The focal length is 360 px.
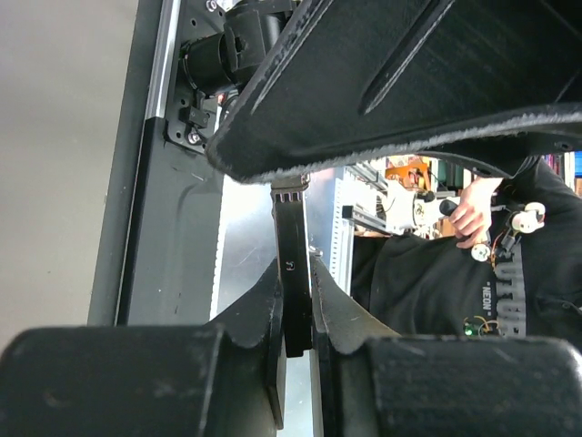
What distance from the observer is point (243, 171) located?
0.271 ft

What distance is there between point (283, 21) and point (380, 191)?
72.7 centimetres

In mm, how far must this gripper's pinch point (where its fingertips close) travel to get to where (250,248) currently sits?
395

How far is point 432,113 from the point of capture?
0.265ft

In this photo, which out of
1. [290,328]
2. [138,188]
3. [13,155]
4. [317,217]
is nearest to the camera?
[290,328]

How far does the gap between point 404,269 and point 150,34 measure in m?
0.863

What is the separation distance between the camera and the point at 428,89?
0.080m

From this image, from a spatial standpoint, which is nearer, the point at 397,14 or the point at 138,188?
the point at 397,14

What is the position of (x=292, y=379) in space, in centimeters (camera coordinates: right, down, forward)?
(-0.6, 28.4, 62.8)

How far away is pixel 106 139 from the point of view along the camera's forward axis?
0.343m

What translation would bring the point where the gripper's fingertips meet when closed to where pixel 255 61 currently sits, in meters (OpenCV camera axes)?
(-0.039, -0.172, 0.193)

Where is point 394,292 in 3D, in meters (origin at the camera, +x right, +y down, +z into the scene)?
(0.278, 0.207, 1.002)

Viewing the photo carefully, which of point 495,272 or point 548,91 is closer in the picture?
point 548,91

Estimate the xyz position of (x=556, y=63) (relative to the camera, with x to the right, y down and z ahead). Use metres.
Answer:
(0.060, -0.036, 0.081)

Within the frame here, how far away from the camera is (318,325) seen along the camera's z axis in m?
0.081

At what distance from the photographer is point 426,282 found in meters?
0.988

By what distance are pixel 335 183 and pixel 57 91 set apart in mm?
580

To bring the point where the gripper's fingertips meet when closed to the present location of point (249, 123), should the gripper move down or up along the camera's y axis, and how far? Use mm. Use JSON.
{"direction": "up", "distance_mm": 41}

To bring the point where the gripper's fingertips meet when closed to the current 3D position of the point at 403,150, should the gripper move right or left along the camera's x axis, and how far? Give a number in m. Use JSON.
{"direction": "right", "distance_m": 0.024}

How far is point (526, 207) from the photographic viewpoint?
0.976 meters

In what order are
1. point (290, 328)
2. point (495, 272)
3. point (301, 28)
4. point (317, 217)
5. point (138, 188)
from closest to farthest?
1. point (301, 28)
2. point (290, 328)
3. point (138, 188)
4. point (317, 217)
5. point (495, 272)

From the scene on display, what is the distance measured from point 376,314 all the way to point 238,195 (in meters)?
0.645

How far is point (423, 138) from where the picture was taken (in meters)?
0.081

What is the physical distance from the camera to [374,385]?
39mm

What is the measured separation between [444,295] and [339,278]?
35.9cm

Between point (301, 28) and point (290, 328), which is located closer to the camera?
point (301, 28)

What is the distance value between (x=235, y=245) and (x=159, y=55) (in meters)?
0.257
